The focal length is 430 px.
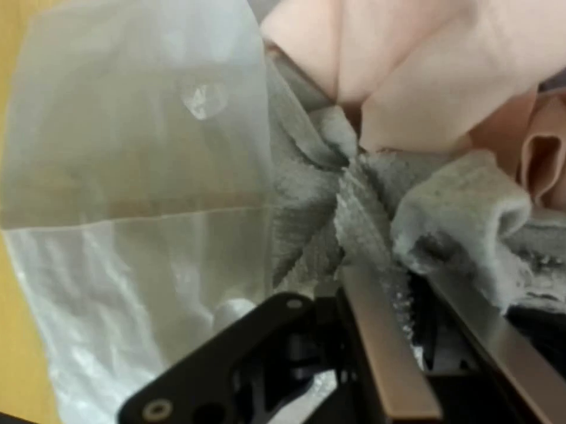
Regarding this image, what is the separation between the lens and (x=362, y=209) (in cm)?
14.3

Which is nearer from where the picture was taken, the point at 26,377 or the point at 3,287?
the point at 3,287

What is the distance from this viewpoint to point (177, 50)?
179 mm

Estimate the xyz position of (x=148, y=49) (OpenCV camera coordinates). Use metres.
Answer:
(-0.055, -0.068, 0.182)

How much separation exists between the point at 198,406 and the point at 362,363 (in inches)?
1.30

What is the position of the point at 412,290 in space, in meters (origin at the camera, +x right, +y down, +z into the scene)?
(0.044, 0.027, 0.146)

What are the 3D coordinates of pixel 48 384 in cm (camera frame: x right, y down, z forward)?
(-20.8, 15.3, 39.2)

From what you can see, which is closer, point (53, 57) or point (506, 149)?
point (506, 149)

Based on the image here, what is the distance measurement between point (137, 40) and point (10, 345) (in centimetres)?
30.7

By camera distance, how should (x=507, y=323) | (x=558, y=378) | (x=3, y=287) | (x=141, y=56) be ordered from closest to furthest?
(x=558, y=378), (x=507, y=323), (x=141, y=56), (x=3, y=287)

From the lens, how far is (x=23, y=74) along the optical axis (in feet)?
0.63

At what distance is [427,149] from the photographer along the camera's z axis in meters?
0.14

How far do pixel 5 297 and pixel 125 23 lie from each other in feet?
0.81

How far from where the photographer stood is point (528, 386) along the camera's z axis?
0.08 metres

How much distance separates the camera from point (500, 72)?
12.7 cm

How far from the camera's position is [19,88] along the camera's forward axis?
192mm

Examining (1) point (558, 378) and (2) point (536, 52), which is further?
(2) point (536, 52)

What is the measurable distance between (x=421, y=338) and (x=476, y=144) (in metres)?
0.07

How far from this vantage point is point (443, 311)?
0.12 metres

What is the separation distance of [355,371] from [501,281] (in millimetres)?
53

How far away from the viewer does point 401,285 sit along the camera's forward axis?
13.9 centimetres

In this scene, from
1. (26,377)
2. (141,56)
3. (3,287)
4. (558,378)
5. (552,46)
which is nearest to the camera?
(558,378)

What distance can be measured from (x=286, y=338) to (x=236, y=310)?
0.233 ft
